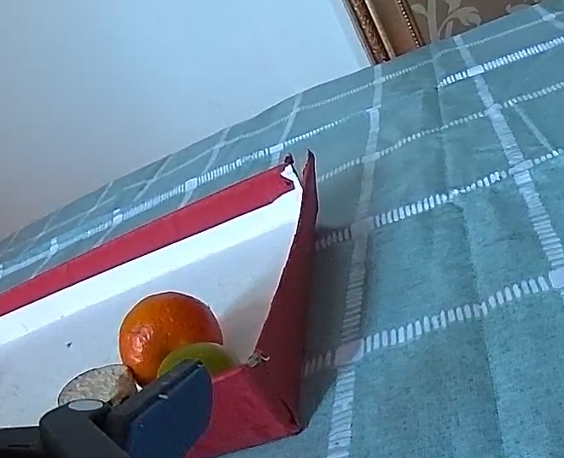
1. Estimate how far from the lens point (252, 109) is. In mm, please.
979
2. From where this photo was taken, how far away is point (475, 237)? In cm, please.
27.3
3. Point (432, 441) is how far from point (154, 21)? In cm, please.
86.3
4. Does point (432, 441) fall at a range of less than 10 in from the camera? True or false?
true
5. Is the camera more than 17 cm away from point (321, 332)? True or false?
true
